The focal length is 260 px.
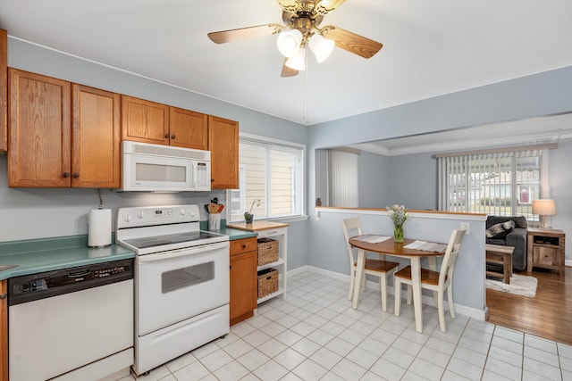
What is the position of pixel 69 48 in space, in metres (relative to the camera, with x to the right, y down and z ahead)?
(-1.76, -1.15, 2.13)

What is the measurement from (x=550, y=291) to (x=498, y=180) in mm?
2560

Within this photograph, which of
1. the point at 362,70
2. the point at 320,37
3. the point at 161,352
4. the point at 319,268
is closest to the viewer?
the point at 320,37

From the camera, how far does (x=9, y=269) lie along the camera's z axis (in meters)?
1.55

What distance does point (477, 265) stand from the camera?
9.37ft

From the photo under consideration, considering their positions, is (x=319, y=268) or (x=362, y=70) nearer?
(x=362, y=70)

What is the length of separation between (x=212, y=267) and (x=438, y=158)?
5805 mm

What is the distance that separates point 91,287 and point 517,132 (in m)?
6.57

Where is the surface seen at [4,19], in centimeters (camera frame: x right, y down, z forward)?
(-189, -115, 177)

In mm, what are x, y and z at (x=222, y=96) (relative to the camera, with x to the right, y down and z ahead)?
(-775, -1138, 3195)

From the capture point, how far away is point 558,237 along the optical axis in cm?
428

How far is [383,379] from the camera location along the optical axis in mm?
1910

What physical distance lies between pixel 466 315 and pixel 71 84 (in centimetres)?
431

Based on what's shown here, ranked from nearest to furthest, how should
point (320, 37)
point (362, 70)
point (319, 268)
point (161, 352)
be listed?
point (320, 37), point (161, 352), point (362, 70), point (319, 268)

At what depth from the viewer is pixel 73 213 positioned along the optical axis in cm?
223

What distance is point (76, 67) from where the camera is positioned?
2258 mm

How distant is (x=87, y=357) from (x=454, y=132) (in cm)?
581

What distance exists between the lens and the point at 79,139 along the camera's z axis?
204cm

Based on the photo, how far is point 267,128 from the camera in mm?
3846

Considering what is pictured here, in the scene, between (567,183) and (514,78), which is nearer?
(514,78)

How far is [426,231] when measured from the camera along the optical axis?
3.21 m

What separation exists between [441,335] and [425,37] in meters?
2.59
